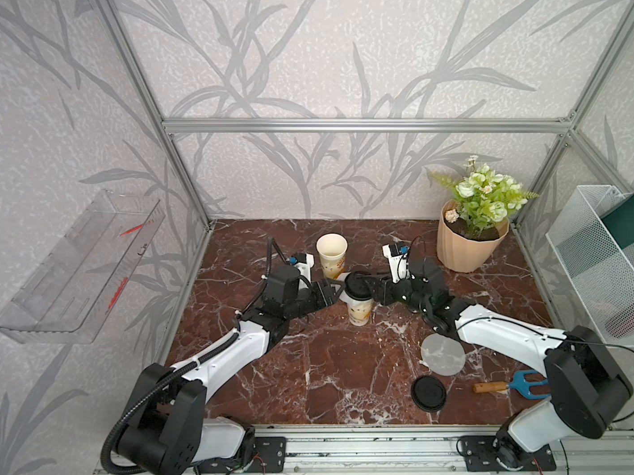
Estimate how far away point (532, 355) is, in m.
0.493
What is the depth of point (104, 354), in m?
0.771
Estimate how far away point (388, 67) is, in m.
0.862
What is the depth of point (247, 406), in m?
0.825
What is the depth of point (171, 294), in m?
1.050
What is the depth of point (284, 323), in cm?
66.0
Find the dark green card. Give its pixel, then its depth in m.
(631, 220), 0.729 m
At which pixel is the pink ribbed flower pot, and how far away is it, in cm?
(460, 248), 97.2 cm
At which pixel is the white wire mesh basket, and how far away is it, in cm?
(626, 280), 65.0 cm
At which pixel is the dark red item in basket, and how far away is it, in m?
(619, 324), 0.671 m
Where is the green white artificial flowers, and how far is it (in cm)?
(485, 197), 85.7 cm
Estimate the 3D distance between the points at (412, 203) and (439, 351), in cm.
54.9
